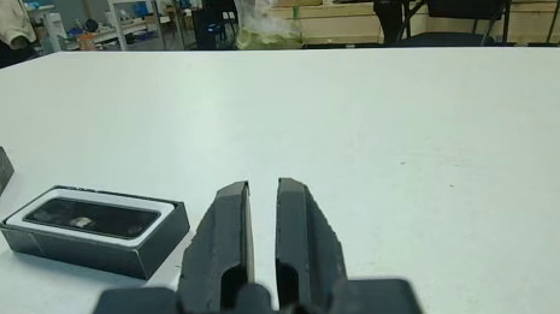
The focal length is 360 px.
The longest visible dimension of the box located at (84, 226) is 110 mm.
